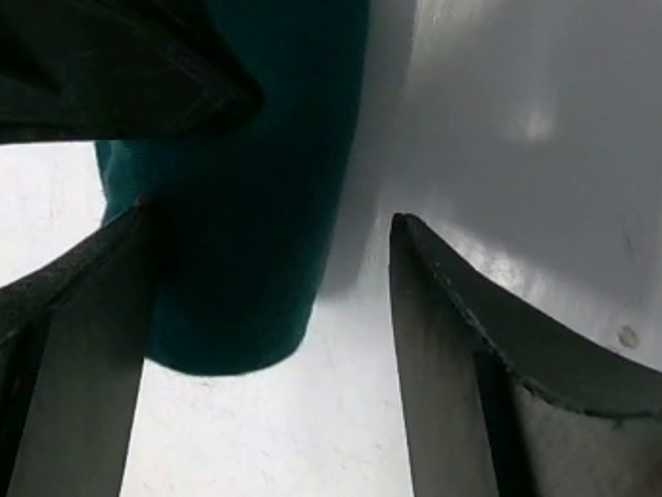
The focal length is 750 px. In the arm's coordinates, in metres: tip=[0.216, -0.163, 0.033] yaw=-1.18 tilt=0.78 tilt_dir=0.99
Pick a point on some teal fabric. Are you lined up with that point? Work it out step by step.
Teal fabric: at (244, 200)
Going straight down, the gripper lands at: (274, 226)
Offset right in the image ≈ -0.004 m
Offset up in the image ≈ 0.006 m
Image right, in the arm's axes = (cos(yaw), sin(yaw)) = (cos(-1.18), sin(-1.18)) = (0.381, -0.925)
Image up, in the arm's axes = (-sin(yaw), cos(yaw)) = (0.925, 0.381)
Move = offset right × image right + offset up × image up = -0.004 × (0.381, -0.925) + 0.006 × (0.925, 0.381) = (0.004, 0.006) m
Target = tip + move = (0.216, -0.163) + (0.004, 0.006) = (0.220, -0.157) m
Distance to move = √(0.004² + 0.006²) = 0.007 m
Lined up (within 0.02 m)? 0.007 < 0.02, so yes
